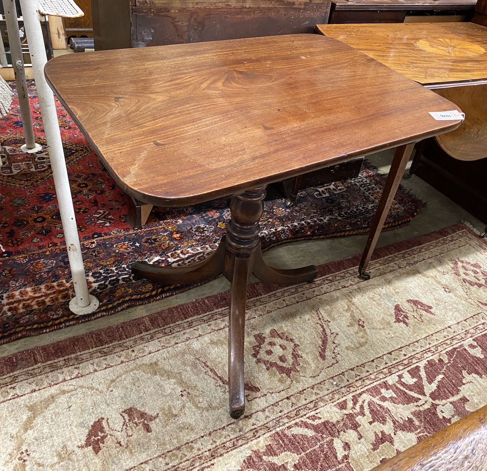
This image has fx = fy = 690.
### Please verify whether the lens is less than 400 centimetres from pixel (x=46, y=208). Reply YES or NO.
YES.

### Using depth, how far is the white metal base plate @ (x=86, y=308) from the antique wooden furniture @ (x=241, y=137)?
Roughly 78.7 centimetres.

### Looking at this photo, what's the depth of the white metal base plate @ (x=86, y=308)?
It's roughly 192.6 centimetres from the lens.

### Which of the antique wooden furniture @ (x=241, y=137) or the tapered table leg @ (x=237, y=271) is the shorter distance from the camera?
The antique wooden furniture, it seems.

